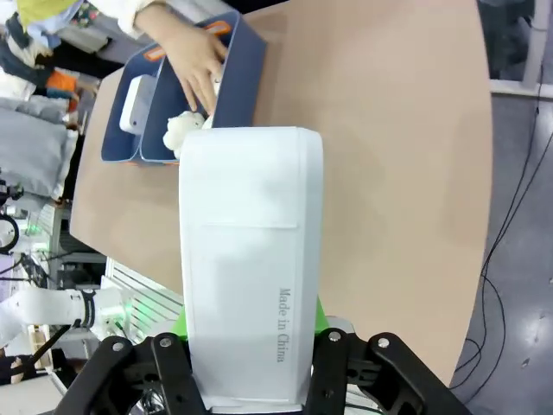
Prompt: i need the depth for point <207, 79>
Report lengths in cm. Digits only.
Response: 47.1

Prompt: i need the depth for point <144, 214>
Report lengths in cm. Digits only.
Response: 67.6

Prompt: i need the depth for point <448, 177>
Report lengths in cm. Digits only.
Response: 33.9

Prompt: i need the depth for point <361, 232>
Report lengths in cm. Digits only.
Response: 39.6

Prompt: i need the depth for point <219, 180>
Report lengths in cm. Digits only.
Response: 9.2

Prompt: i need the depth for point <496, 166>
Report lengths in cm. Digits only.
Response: 102.9

